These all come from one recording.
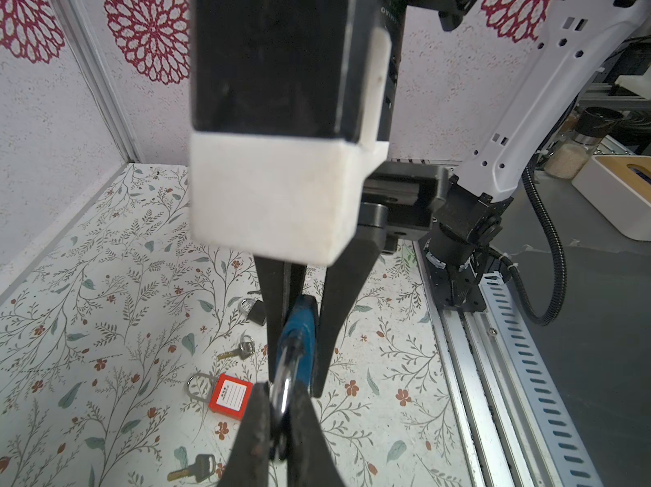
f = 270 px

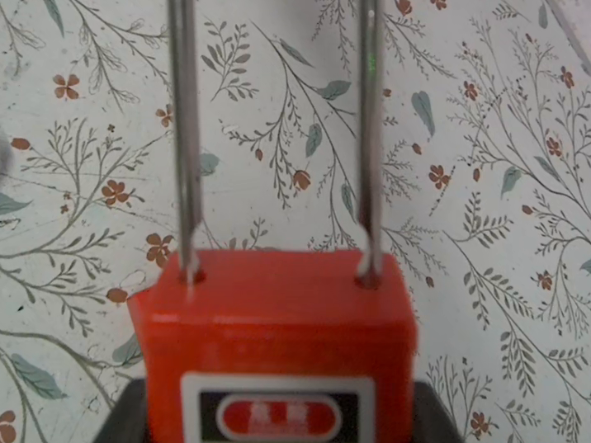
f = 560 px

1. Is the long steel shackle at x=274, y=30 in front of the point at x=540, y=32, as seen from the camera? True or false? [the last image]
true
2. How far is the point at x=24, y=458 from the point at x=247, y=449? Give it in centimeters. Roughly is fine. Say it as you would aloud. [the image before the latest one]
forty-three centimetres
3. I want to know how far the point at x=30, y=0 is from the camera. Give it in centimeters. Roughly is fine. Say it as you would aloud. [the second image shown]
twenty-eight centimetres
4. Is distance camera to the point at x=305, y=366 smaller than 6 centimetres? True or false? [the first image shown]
false
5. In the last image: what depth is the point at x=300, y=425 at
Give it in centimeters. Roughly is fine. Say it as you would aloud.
eight centimetres
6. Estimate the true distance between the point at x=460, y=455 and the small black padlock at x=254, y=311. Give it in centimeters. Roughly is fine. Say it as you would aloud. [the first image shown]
twenty-nine centimetres
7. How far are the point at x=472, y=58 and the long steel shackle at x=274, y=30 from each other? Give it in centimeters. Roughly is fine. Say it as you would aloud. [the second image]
eighteen centimetres
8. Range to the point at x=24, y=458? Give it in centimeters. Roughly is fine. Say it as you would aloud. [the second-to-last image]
twenty-six centimetres
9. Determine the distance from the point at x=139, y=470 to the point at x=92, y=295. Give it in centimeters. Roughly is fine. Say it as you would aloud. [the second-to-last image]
twenty-eight centimetres
